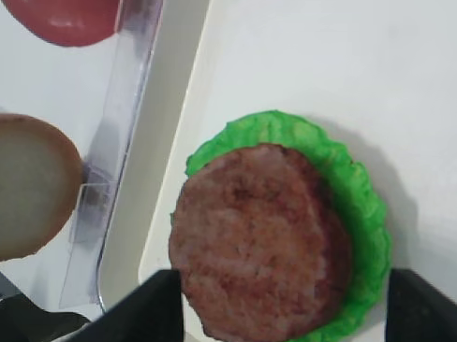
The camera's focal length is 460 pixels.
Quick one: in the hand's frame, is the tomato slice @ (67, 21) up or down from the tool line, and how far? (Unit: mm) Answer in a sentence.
The TCP, moving up or down in gripper coordinates to center on the tomato slice @ (67, 21), needs to go 69 millimeters up.

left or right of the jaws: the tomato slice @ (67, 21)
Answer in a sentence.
Relative to the end effector, the tomato slice @ (67, 21) falls on the left.

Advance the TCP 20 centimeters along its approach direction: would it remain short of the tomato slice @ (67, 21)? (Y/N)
N

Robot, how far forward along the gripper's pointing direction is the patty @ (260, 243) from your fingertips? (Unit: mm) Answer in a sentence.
Projected onto the approach axis, the distance from the fingertips to the patty @ (260, 243) comes to 61 millimeters.

